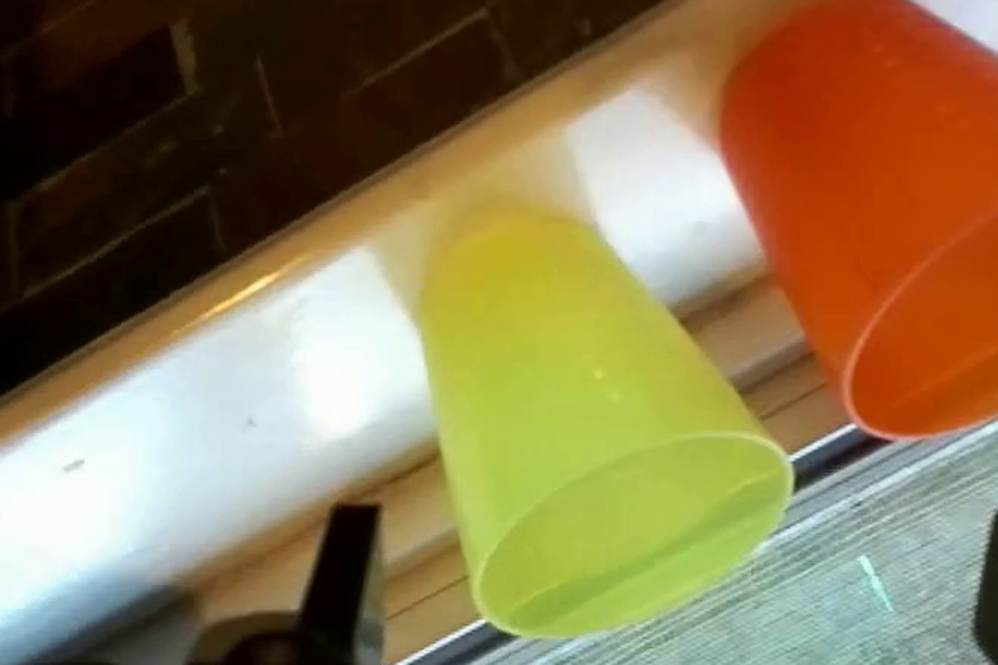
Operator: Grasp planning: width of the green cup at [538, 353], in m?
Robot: About 0.066 m across.
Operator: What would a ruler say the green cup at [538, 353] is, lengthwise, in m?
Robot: About 0.102 m, I think.
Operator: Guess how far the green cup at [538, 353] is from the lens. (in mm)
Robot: The depth is 251 mm.
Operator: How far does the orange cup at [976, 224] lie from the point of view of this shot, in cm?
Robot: It's roughly 20.6 cm from the lens.
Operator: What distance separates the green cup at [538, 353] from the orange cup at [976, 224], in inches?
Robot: They're about 3.6 in apart.
